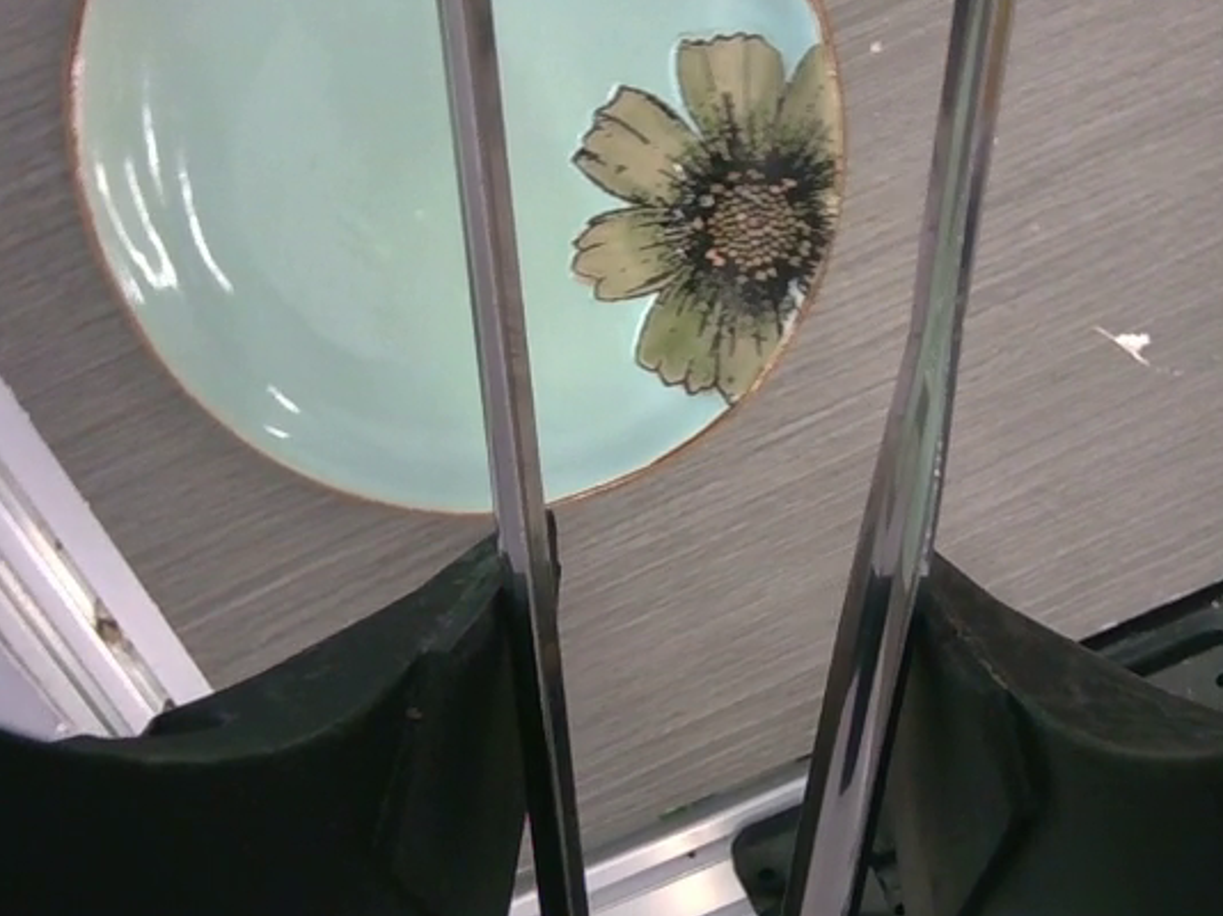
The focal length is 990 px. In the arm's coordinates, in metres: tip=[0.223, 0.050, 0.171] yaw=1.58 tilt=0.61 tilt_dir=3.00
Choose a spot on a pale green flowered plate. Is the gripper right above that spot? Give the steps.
Pale green flowered plate: at (280, 163)
Spot straight below the gripper: (660, 348)
Gap right in the image: about -0.102 m
Gap up in the image: about 0.053 m
Image right, in the arm's axes = (cos(yaw), sin(yaw)) = (cos(1.58), sin(1.58)) = (-0.009, 1.000)
Image up, in the arm's axes = (-sin(yaw), cos(yaw)) = (-1.000, -0.009)
Move = gap right * image right + gap up * image up = -0.102 * (-0.009, 1.000) + 0.053 * (-1.000, -0.009) = (-0.052, -0.102) m
New position = tip + move = (0.223, 0.050) + (-0.052, -0.102) = (0.171, -0.052) m
Distance to move = sqrt((-0.052)^2 + (-0.102)^2) = 0.114 m
Lined up (within 0.02 m)? 0.114 >= 0.02, so no
